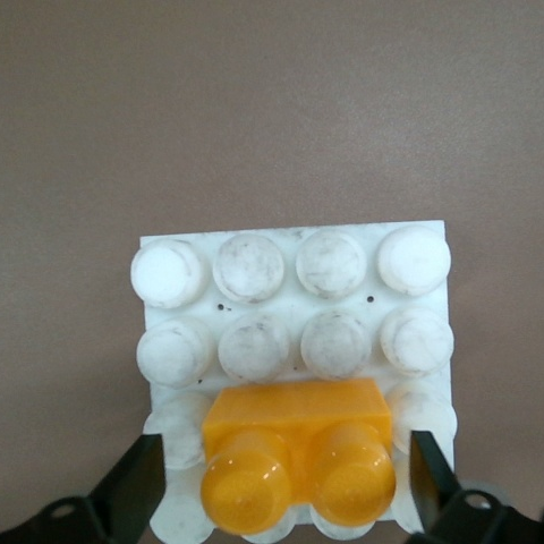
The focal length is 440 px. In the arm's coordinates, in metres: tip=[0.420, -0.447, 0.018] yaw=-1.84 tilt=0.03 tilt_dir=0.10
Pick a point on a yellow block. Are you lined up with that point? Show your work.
Yellow block: pixel (296, 455)
Spot straight below the gripper: (288, 442)
Offset right in the picture ≈ 0.004 m
Offset up in the picture ≈ 0.004 m
Picture right, in the arm's axes = (cos(yaw), sin(yaw)) = (cos(-1.84), sin(-1.84)) = (-0.266, -0.964)
Picture up, in the arm's axes = (-sin(yaw), cos(yaw)) = (0.964, -0.266)
Move = offset right × picture right + offset up × picture up = 0.004 × (-0.266, -0.964) + 0.004 × (0.964, -0.266) = (0.003, -0.005) m
Target = tip + move = (0.420, -0.447) + (0.003, -0.005) = (0.423, -0.452) m
Distance to move = √(0.003² + (-0.005)²) = 0.006 m
Lined up (within 0.02 m)? 0.006 < 0.02, so yes
